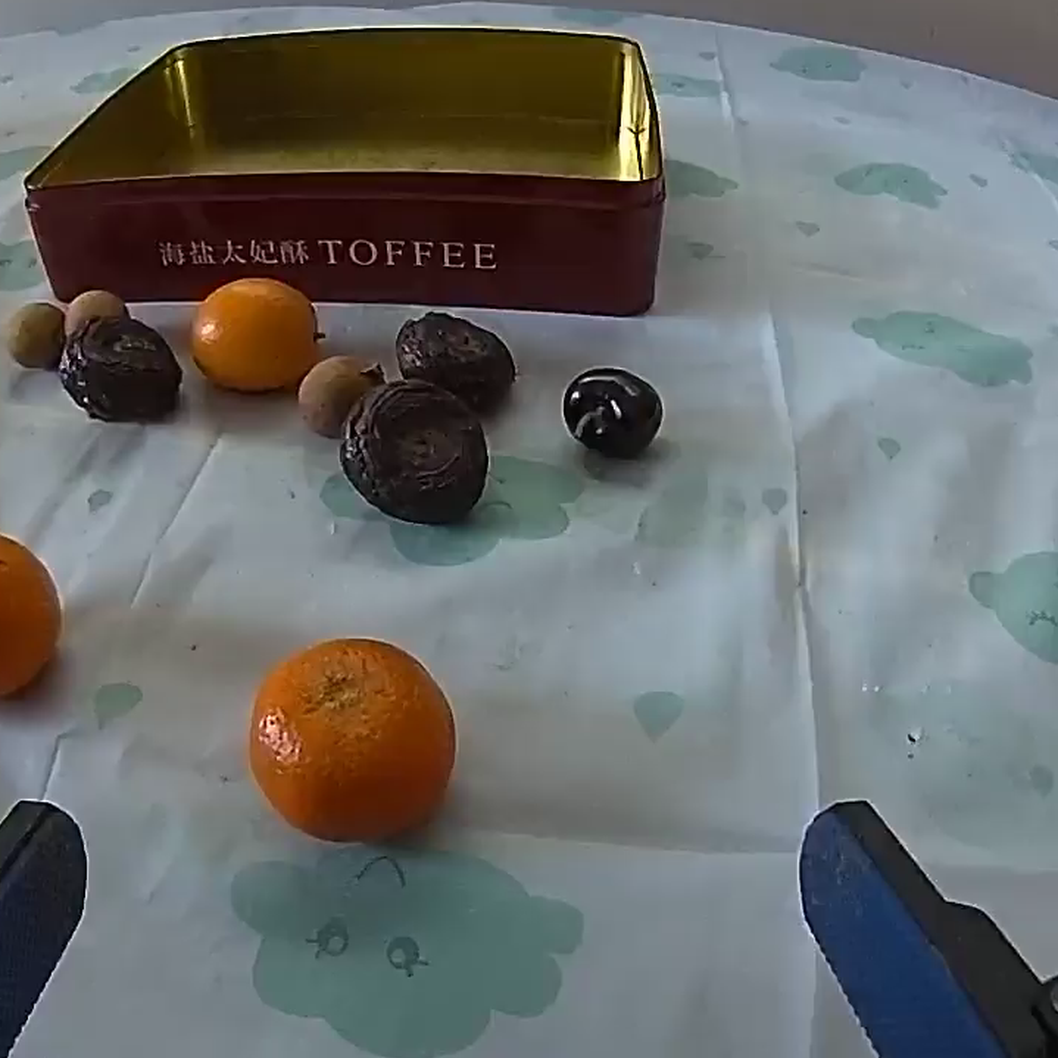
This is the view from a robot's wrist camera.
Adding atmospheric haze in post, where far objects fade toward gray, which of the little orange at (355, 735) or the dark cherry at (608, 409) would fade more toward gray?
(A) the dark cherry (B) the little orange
(A) the dark cherry
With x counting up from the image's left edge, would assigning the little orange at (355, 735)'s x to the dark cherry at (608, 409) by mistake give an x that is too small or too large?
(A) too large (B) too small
(B) too small
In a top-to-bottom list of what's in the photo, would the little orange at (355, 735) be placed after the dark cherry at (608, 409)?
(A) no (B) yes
(B) yes
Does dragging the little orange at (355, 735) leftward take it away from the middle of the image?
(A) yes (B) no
(A) yes
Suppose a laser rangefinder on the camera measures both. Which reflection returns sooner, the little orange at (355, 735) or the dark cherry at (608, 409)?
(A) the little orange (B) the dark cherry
(A) the little orange
